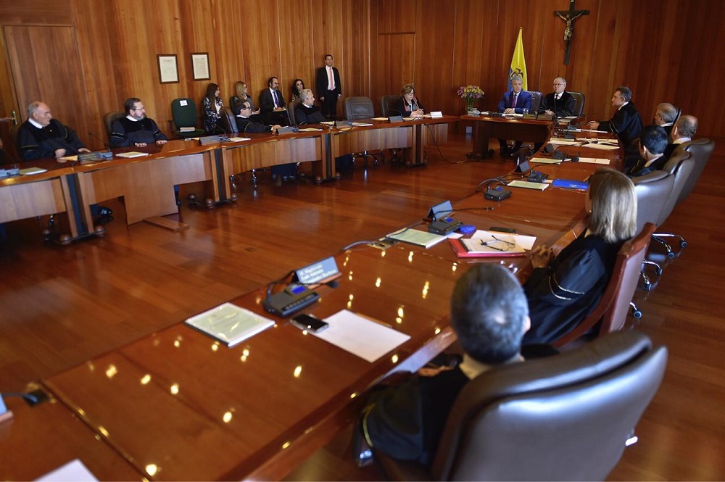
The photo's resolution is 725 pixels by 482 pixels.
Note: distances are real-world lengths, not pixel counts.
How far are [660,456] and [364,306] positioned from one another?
4.23ft

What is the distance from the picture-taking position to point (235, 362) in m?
1.52

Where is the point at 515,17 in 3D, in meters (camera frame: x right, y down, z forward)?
(2.64, -3.86, 9.34)

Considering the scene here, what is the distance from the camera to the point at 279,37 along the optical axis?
884 cm

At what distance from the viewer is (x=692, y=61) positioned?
8375mm

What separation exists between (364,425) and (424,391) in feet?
0.58

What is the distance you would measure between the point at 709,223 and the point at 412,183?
9.84 feet

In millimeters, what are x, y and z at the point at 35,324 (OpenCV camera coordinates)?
(-1883, 481, 3119)

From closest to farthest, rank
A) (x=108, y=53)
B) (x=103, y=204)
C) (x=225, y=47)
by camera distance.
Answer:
(x=103, y=204) < (x=108, y=53) < (x=225, y=47)

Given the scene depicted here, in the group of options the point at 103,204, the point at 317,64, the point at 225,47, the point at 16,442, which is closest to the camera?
the point at 16,442

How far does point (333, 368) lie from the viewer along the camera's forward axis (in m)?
1.48

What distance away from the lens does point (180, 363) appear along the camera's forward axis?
151 centimetres

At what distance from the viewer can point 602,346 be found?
42.3 inches

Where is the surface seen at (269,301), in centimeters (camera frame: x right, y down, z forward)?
(-31, 20, 182)

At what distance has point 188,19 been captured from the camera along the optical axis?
7.60 metres

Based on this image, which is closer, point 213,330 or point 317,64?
point 213,330

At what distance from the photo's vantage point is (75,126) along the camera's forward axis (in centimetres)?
673

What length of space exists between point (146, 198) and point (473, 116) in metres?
4.45

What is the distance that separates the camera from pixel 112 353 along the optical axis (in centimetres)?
158

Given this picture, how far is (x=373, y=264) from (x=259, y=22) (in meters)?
7.38

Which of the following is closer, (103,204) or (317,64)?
(103,204)

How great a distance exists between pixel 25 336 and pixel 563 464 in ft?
9.71

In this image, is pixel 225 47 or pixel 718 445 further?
pixel 225 47
